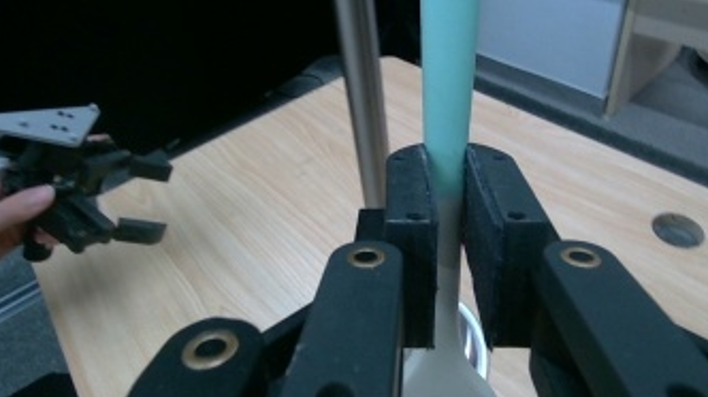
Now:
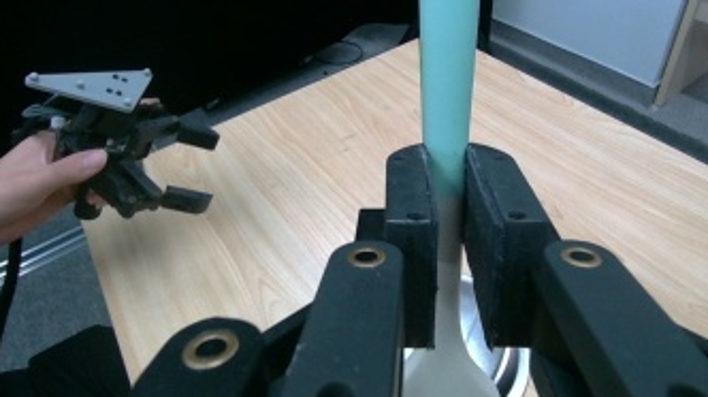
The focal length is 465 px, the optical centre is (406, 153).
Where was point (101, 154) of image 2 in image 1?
[48, 190]
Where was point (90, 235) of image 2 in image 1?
[42, 281]
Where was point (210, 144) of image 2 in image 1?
[163, 175]
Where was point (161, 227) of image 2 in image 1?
[116, 264]
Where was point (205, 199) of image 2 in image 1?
[160, 229]
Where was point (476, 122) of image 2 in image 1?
hidden
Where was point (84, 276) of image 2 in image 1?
[40, 333]
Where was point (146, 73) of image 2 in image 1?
[92, 109]
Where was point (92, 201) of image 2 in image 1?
[42, 241]
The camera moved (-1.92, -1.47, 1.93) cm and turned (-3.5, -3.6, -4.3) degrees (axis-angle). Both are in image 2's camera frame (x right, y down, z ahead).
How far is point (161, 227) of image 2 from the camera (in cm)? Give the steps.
In image 1: (116, 264)
Lens distortion: small
With the camera's turn undone = (116, 264) rotated by (3.5, 3.6, 4.3) degrees = (152, 211)
Shift in y = 211 - 227 = -16 px
Pixels from centre = 211 - 153 = 58 px
Depth = (focal length * move down - pixels from centre * move ahead) / shift = (465 * (-1.47) - 58 * 1.93) / (-16) = (-683.55 - 111.94) / (-16) = -795.49 / (-16) = 49.7 cm
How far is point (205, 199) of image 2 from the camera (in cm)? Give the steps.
In image 1: (160, 229)
Lens distortion: small
With the camera's turn undone = (160, 229) rotated by (3.5, 3.6, 4.3) degrees = (194, 181)
Shift in y = 181 - 199 = -18 px
Pixels from centre = 181 - 153 = 28 px
Depth = (focal length * move down - pixels from centre * move ahead) / shift = (465 * (-1.47) - 28 * 1.93) / (-18) = (-683.55 - 54.04) / (-18) = -737.59 / (-18) = 41.0 cm
